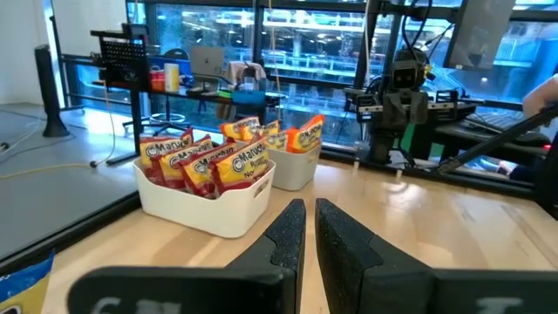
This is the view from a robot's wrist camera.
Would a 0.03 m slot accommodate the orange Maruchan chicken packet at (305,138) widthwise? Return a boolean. False
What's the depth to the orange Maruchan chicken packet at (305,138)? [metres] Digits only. 0.550
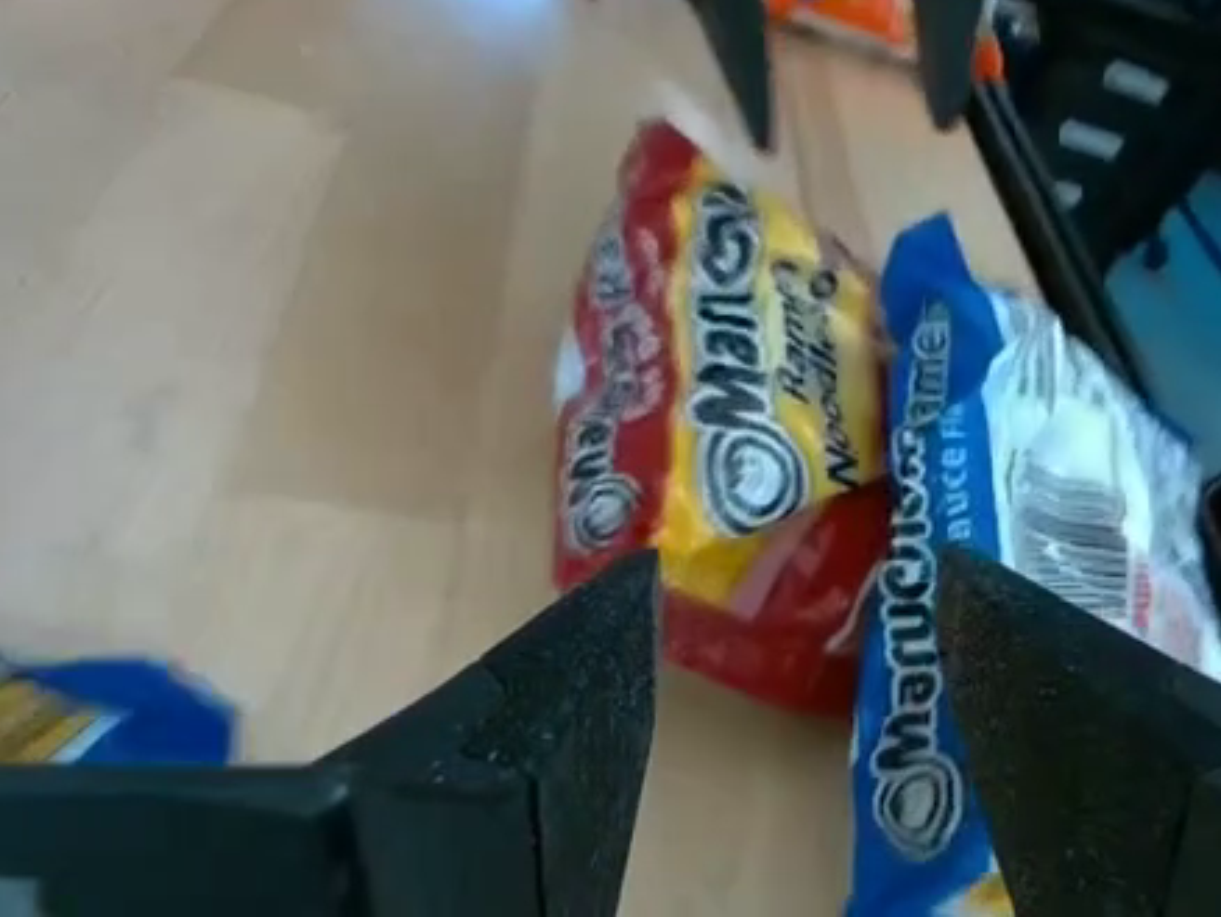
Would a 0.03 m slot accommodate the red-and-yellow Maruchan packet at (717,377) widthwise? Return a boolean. False
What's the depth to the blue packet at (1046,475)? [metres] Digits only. 0.153
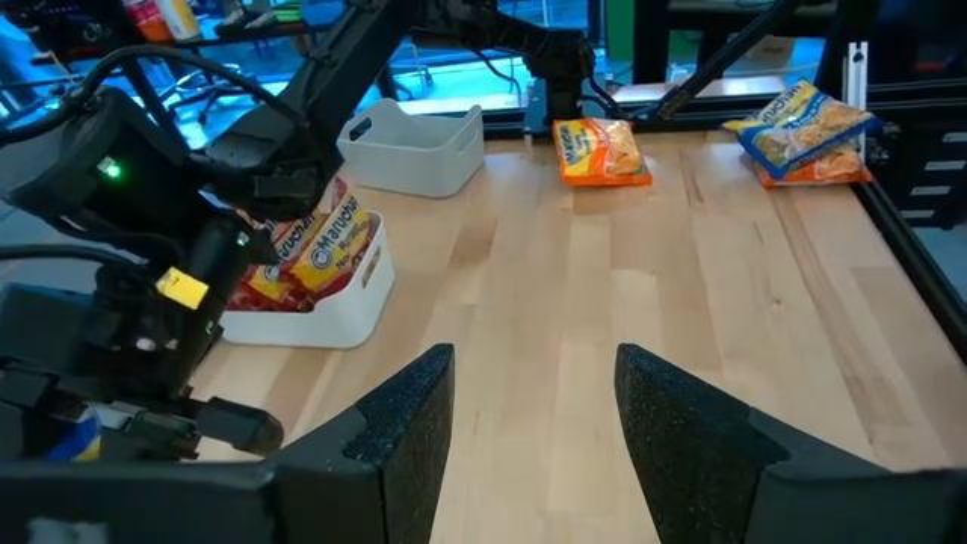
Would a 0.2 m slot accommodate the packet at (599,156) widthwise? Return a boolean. True
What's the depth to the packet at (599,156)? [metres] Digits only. 0.650
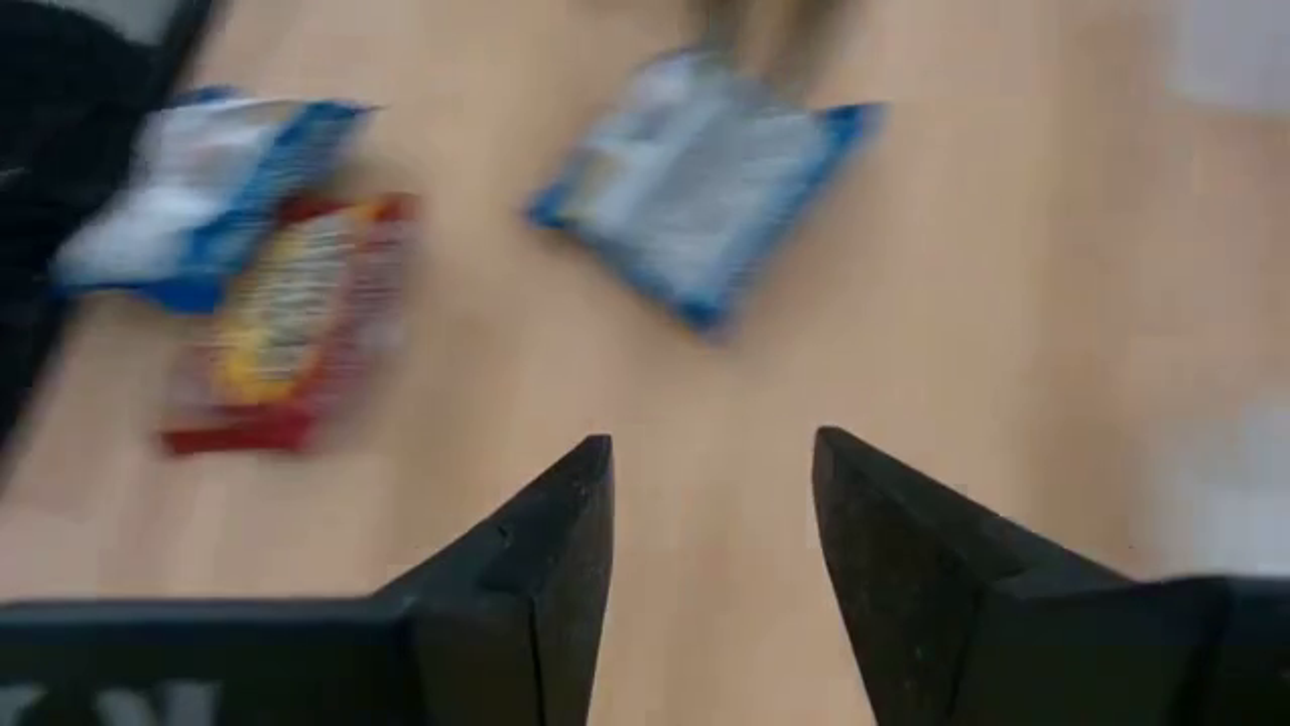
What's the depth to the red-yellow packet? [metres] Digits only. 0.261
